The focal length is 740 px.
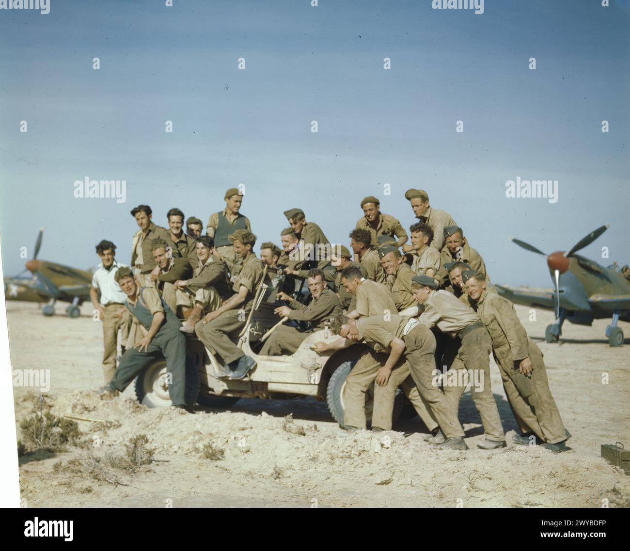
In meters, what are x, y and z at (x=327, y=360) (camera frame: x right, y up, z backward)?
(0.15, -1.03, -8.91)

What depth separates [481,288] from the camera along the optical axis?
331 inches

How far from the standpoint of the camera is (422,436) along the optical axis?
9062mm

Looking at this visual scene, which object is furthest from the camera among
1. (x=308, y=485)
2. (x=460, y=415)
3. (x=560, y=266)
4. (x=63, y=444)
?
(x=560, y=266)

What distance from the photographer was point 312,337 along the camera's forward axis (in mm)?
8961

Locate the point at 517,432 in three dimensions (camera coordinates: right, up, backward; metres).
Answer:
(2.59, -2.01, -9.43)

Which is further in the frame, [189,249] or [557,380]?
[557,380]

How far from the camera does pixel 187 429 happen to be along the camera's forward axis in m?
8.96

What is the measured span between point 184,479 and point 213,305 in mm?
2794

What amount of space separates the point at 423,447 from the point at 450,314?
4.98ft

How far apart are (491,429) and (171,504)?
3710mm

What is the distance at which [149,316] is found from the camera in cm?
975

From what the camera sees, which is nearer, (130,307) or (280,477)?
(280,477)

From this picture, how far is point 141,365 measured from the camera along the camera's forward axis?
985 cm

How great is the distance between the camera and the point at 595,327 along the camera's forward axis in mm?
29453

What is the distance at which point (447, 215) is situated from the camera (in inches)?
382

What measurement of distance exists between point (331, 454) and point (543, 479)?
2.20 meters

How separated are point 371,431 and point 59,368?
31.5 feet

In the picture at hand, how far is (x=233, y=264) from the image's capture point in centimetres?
1029

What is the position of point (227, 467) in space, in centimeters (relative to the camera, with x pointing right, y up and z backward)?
(-95, -207, -793)

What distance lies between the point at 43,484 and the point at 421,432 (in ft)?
15.0

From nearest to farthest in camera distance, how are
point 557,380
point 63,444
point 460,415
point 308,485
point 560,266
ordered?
1. point 308,485
2. point 63,444
3. point 460,415
4. point 557,380
5. point 560,266
